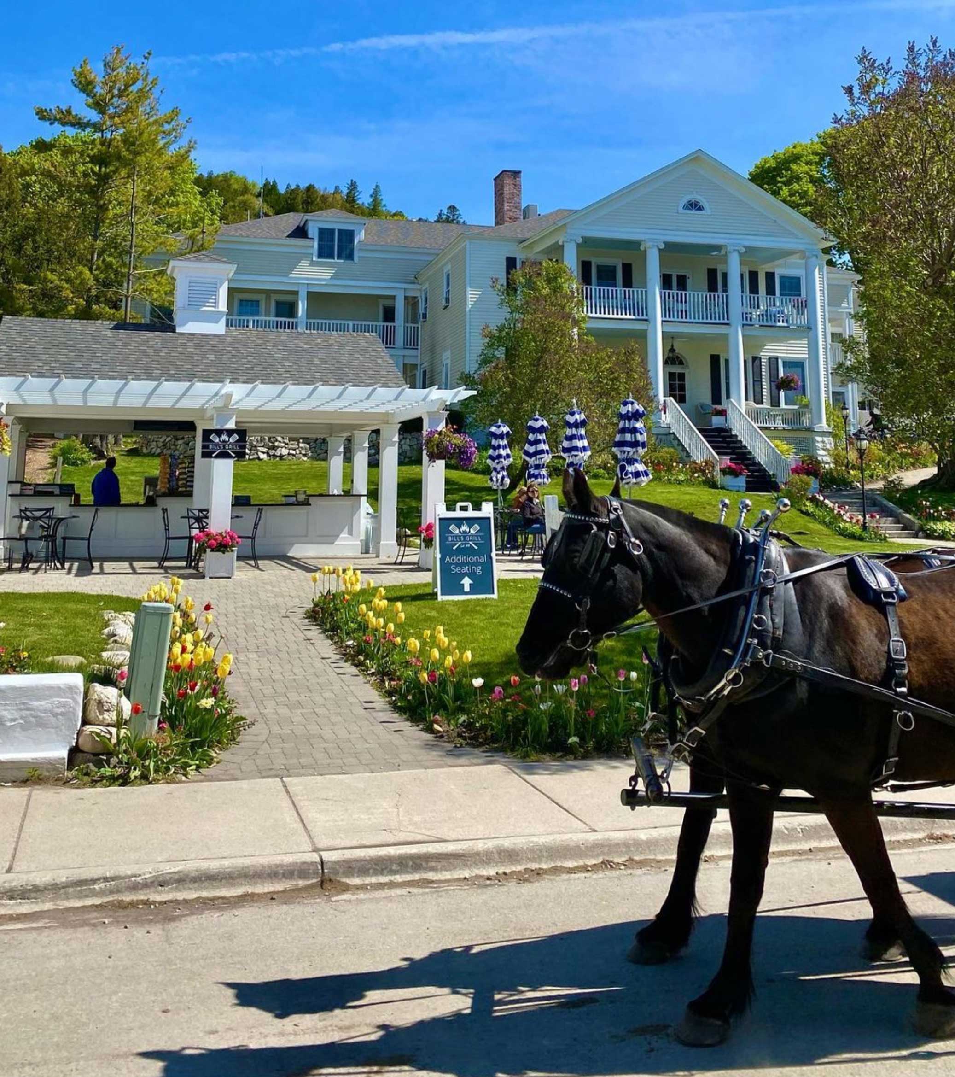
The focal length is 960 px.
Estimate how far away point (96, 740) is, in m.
6.891
